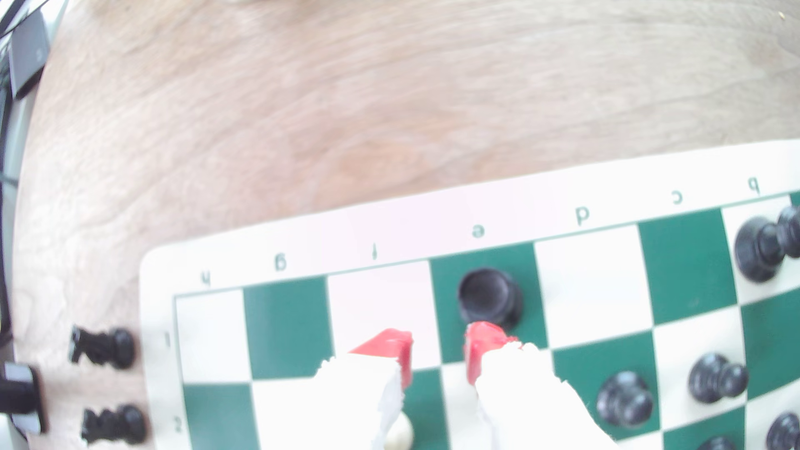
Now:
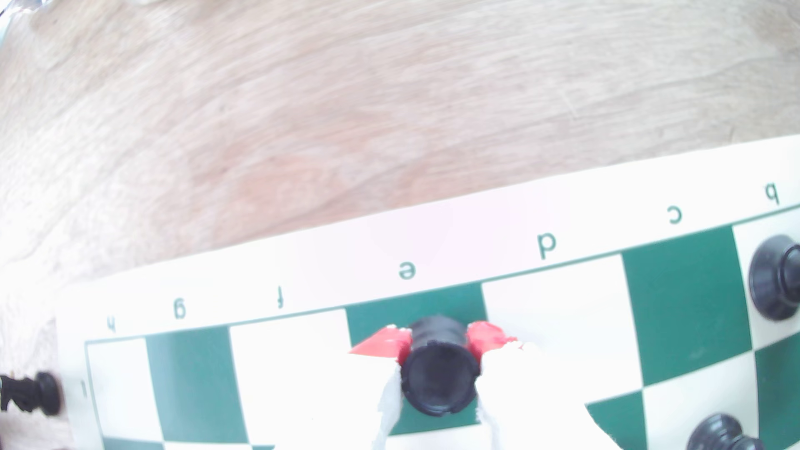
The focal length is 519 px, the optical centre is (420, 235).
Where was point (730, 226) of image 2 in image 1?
[720, 208]
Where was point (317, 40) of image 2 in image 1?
[402, 51]
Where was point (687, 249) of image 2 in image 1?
[686, 223]
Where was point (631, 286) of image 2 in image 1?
[644, 248]
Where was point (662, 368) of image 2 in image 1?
[667, 313]
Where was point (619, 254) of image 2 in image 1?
[635, 224]
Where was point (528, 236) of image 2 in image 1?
[568, 208]
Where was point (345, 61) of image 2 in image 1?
[427, 69]
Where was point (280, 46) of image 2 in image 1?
[370, 52]
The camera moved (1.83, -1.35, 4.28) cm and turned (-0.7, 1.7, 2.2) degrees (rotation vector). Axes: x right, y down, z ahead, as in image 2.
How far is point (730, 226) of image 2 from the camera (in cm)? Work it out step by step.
Match in image 1: (720, 208)
Lens distortion: too large to triangulate
Estimated depth ≈ 12.1 cm
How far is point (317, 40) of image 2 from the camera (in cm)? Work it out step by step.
Match in image 1: (402, 51)
Lens distortion: too large to triangulate
Estimated depth ≈ 15.7 cm
